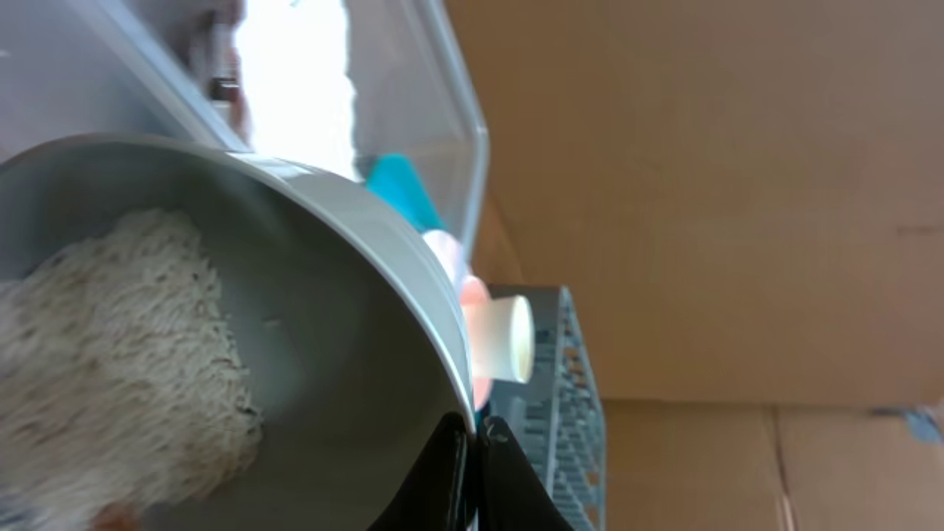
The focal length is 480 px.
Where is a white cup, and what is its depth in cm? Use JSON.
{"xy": [499, 322], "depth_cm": 40.8}
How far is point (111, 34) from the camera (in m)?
0.197
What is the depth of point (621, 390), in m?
1.116
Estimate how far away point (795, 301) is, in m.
0.761
